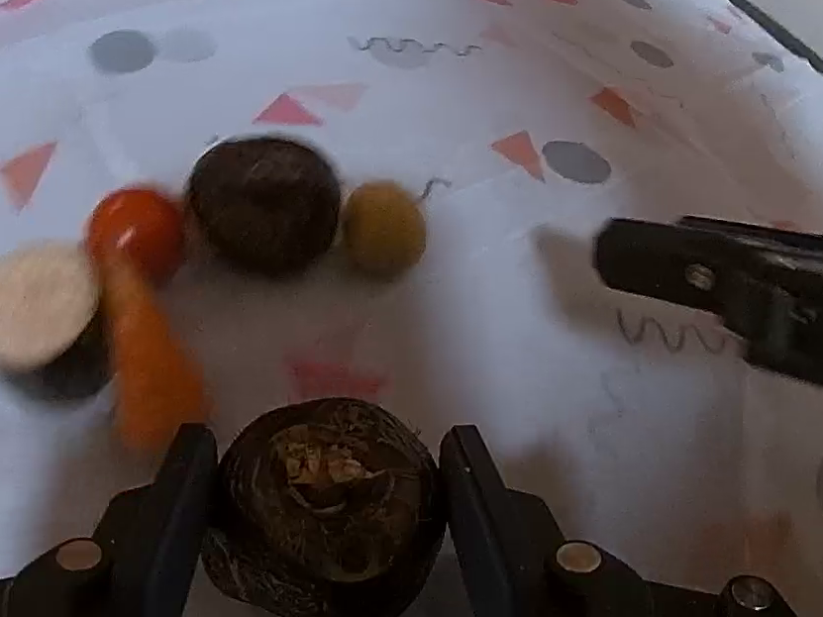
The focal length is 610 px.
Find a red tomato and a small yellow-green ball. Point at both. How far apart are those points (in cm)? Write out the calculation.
Red tomato: at (139, 232), depth ≈ 15.8 cm
Small yellow-green ball: at (383, 227), depth ≈ 17.4 cm
Gap across the image ≈ 6.7 cm
Depth gap = 17.4 − 15.8 = 1.6 cm
Distance = √(gap across the image² + depth gap²) = √(6.7² + 1.6²) = 6.9 cm
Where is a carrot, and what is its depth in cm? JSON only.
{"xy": [149, 370], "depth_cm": 13.1}
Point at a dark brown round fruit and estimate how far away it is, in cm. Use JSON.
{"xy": [332, 514], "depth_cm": 9.8}
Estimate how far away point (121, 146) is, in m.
0.212
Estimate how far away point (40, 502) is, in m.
0.124
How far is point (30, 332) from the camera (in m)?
0.128
